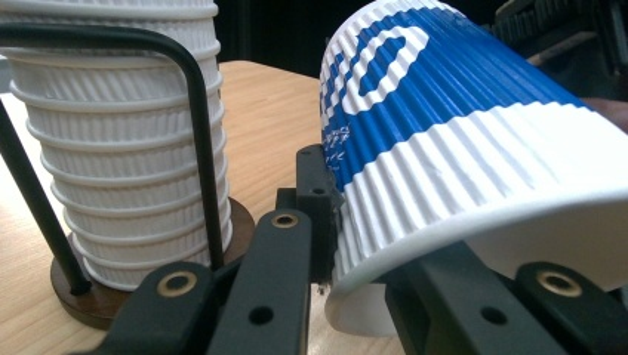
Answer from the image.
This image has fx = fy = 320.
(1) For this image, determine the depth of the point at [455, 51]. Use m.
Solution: 0.088 metres or so.
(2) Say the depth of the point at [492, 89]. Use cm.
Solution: 7.5 centimetres, roughly.
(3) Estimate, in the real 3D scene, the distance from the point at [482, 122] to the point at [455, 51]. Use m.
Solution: Around 0.029 metres.
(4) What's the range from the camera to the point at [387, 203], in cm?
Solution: Roughly 7.1 centimetres.
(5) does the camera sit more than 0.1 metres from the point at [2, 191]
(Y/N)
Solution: Y.
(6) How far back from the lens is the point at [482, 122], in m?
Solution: Somewhere near 0.070 metres.
